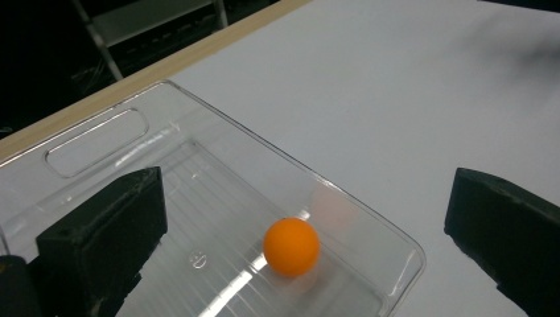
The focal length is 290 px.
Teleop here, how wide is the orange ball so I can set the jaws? That'd be about 38 mm.
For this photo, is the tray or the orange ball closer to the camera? The orange ball is closer to the camera.
